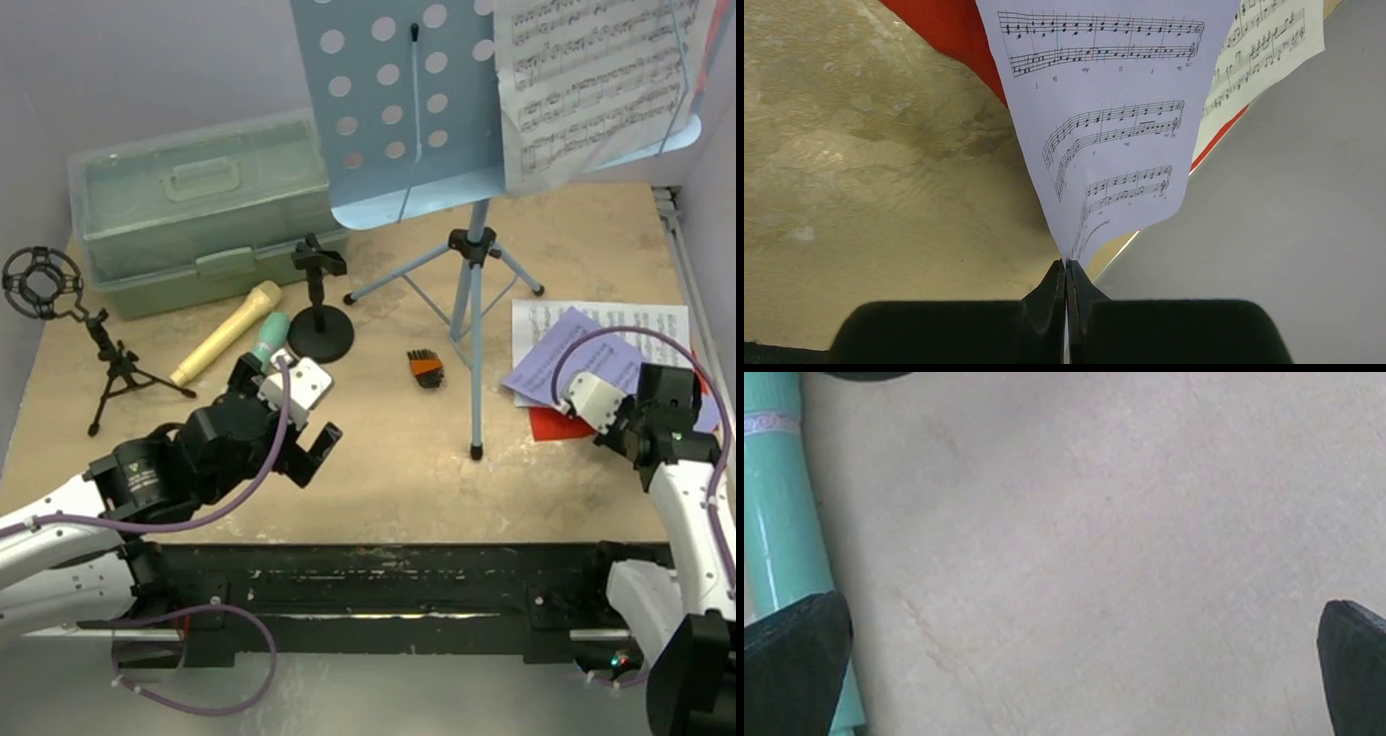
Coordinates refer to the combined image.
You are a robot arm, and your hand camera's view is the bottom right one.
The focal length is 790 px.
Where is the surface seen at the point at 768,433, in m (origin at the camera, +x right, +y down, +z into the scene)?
(-0.129, -0.053, 0.351)

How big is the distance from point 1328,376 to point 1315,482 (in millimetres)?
48

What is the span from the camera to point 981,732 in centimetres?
34.2

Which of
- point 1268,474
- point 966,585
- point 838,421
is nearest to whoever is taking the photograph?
point 1268,474

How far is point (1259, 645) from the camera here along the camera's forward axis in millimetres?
320

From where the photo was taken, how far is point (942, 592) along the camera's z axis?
35.5cm

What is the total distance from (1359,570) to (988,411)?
7.01 inches

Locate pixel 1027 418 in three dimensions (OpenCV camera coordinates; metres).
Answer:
(-0.017, -0.062, 0.359)

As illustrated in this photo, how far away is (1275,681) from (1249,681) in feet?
0.03

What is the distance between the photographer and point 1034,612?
0.34 m

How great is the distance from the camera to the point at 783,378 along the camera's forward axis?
361 millimetres

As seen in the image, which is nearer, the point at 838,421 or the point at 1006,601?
the point at 1006,601

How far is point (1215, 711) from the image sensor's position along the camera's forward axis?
1.052 ft

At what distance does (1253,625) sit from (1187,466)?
7.3 centimetres

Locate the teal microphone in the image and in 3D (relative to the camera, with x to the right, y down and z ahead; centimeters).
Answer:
(766, 515), at (-12.6, -1.7, 34.4)

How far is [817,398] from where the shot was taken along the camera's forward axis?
15.18 inches

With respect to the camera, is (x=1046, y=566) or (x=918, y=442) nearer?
(x=1046, y=566)

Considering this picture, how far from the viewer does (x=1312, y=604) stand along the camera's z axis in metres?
0.32
